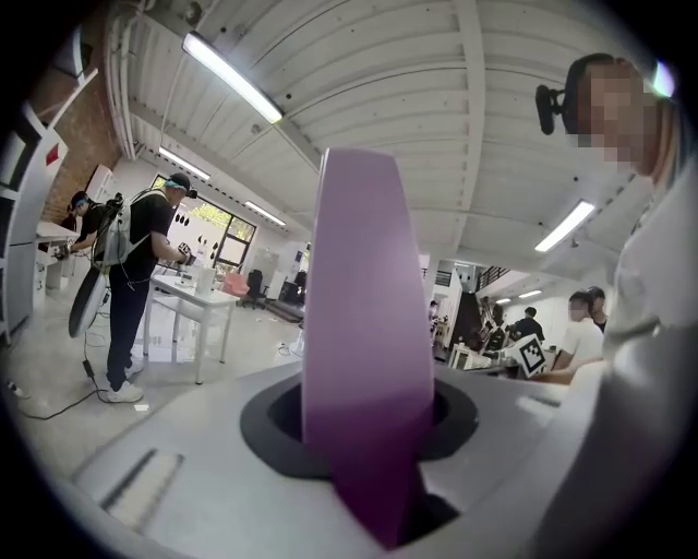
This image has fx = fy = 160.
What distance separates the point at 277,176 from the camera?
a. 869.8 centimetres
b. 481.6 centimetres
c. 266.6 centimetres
c. 266.6 centimetres
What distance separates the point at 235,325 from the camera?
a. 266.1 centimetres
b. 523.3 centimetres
a. 266.1 centimetres
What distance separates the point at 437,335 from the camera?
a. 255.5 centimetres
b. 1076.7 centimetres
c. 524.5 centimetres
c. 524.5 centimetres
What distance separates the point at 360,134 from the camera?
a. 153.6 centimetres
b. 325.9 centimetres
a. 153.6 centimetres
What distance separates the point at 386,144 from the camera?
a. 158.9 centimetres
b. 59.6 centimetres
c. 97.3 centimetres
a. 158.9 centimetres
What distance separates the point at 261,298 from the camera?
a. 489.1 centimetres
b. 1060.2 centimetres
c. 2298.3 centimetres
a. 489.1 centimetres
